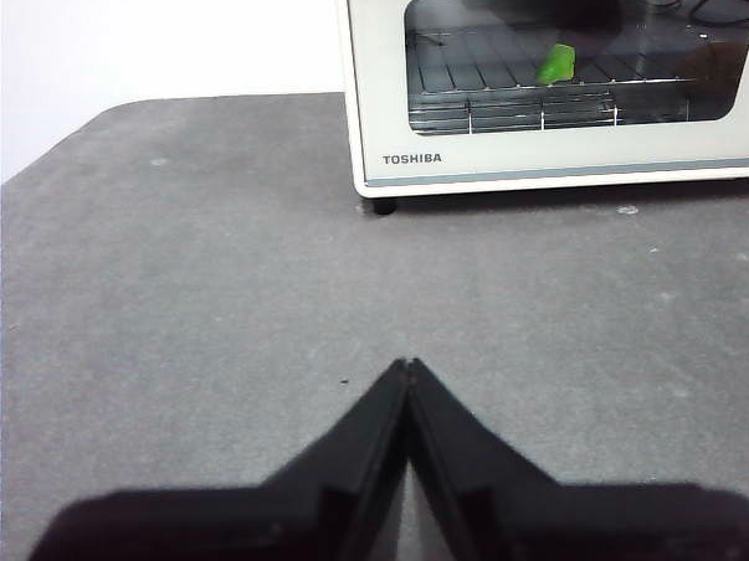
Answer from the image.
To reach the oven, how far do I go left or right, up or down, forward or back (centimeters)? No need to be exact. right: 10 centimetres, then up: 6 centimetres, then forward: 29 centimetres
